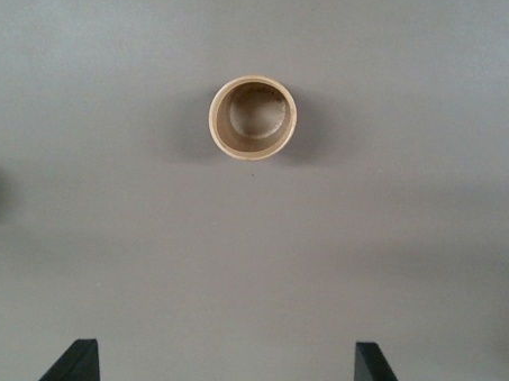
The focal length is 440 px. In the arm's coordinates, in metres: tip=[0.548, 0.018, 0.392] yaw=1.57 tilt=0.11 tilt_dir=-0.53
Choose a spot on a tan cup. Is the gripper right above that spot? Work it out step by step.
Tan cup: at (253, 110)
Where the gripper would land: (266, 174)
Error right in the picture ≈ -0.015 m
Error up in the picture ≈ 0.079 m
Picture right, in the arm's axes = (cos(yaw), sin(yaw)) = (cos(1.57), sin(1.57)) = (0.001, 1.000)
Picture up, in the arm's axes = (-sin(yaw), cos(yaw)) = (-1.000, 0.001)
Move = error right * picture right + error up * picture up = -0.015 * (0.001, 1.000) + 0.079 * (-1.000, 0.001) = (-0.079, -0.015) m
Goal = tip + move = (0.548, 0.018) + (-0.079, -0.015) = (0.469, 0.003) m
Length of the move = sqrt((-0.079)^2 + (-0.015)^2) = 0.080 m
Lined up (within 0.02 m)? 0.080 >= 0.02, so no
